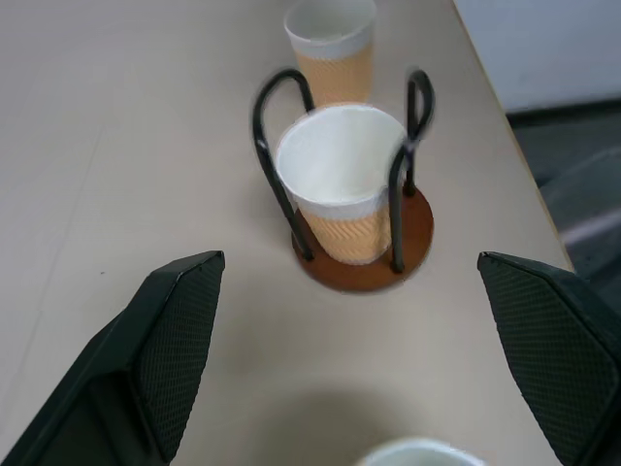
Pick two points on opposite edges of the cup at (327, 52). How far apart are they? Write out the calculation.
True span ≈ 6.2 cm
Edge pixels: (295, 52), (372, 52)
Span in the image = 372 − 295 = 77 px
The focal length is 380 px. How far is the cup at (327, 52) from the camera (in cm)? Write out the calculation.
Depth = focal length × true span / span in the image = 380 × 6.2 / 77 = 30.6 cm
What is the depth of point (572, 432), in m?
0.07
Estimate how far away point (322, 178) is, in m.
0.25
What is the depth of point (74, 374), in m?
0.06
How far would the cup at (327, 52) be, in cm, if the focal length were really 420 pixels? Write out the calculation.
Depth = focal length × true span / span in the image = 420 × 6.2 / 77 = 33.8 cm
